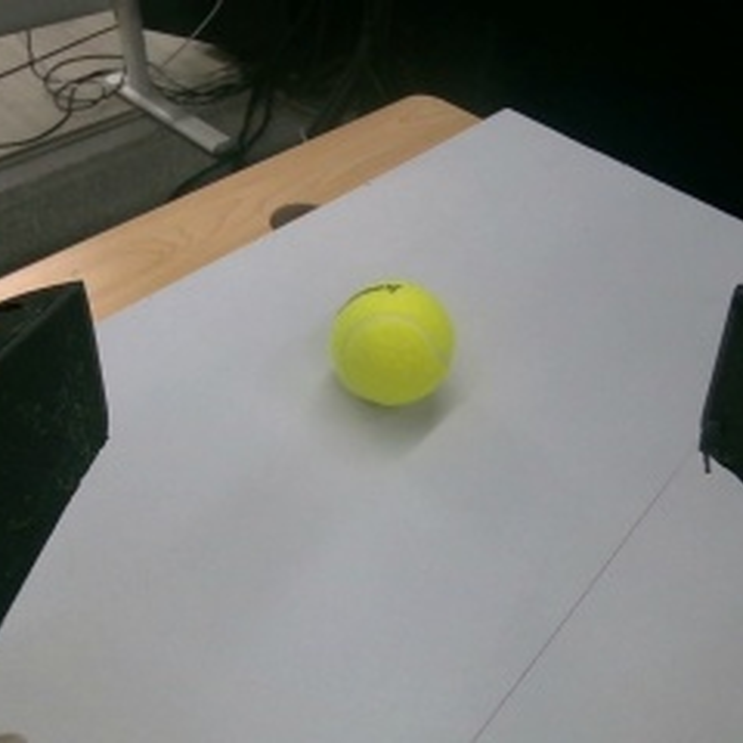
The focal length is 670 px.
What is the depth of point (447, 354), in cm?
34.9
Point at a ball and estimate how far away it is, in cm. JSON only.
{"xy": [388, 345], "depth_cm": 33.3}
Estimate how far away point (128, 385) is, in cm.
36.9
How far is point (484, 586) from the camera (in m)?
0.307
